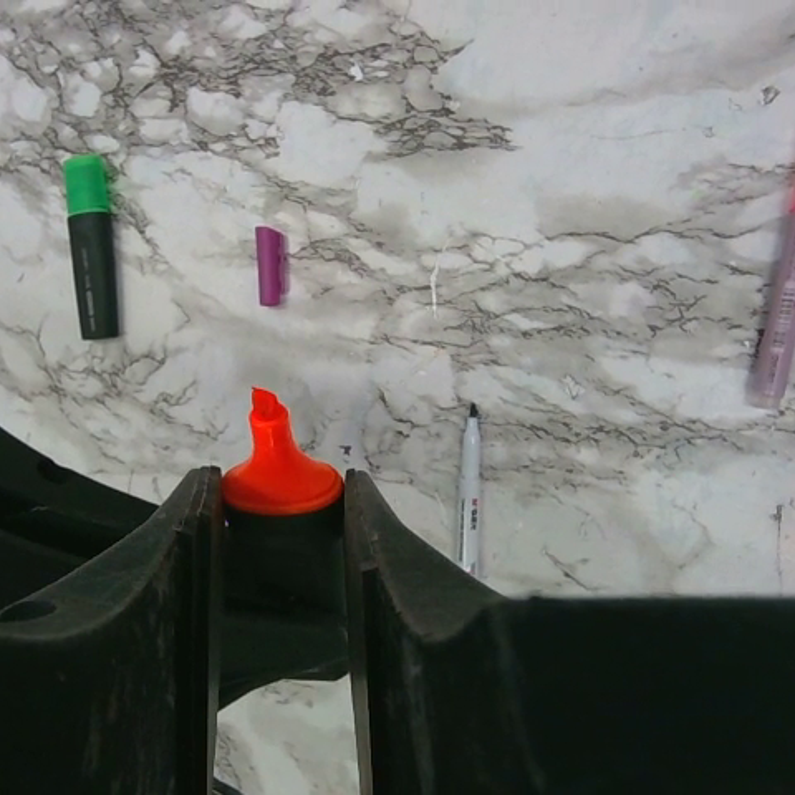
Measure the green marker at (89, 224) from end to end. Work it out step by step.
Physical size ≈ 10.7 cm
Endpoints: (83, 154), (100, 337)
Size in pixels = √((100 - 83)² + (337 - 154)²) = 184 px
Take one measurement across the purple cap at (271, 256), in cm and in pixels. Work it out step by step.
Physical size ≈ 4.0 cm
Endpoints: (270, 228), (273, 304)
Size in pixels = √((273 - 270)² + (304 - 228)²) = 76 px
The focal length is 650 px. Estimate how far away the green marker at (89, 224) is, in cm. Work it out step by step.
Distance from the camera = focal length · physical size / size in pixels = 650 · 10.7 / 184 = 37.8 cm
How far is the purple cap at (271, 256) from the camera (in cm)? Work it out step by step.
Distance from the camera = focal length · physical size / size in pixels = 650 · 4.0 / 76 = 34.2 cm
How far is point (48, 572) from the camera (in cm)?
13.8
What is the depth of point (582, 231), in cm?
29.9
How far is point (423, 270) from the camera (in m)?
0.325
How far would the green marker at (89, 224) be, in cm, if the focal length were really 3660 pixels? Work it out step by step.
Distance from the camera = focal length · physical size / size in pixels = 3660 · 10.7 / 184 = 212.8 cm
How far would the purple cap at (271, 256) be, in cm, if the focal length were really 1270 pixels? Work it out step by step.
Distance from the camera = focal length · physical size / size in pixels = 1270 · 4.0 / 76 = 66.8 cm
